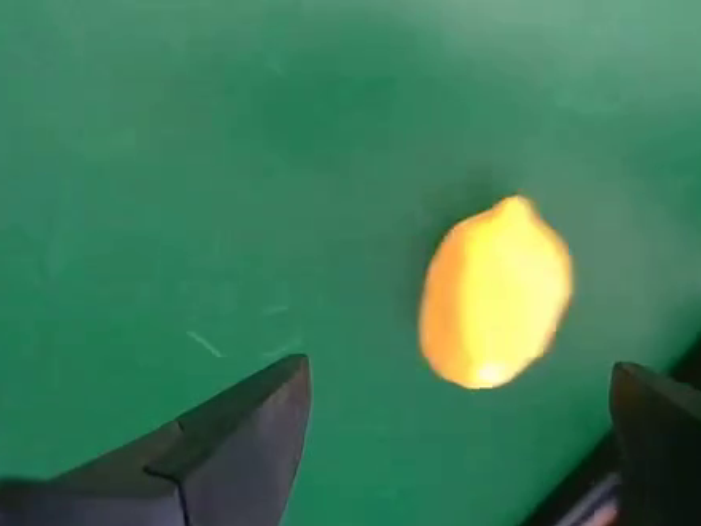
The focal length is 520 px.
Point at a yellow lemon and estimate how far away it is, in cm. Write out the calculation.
Pixel: (499, 273)
Edges: (443, 240), (540, 354)
Size in the image = √((540 - 443)² + (354 - 240)²) = 150 px
Actual size ≈ 5.4 cm
Distance = focal length × actual size / size in the image = 520 × 5.4 / 150 = 18.7 cm
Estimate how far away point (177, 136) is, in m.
0.177
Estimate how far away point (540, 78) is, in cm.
18.0
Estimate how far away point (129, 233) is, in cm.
19.2
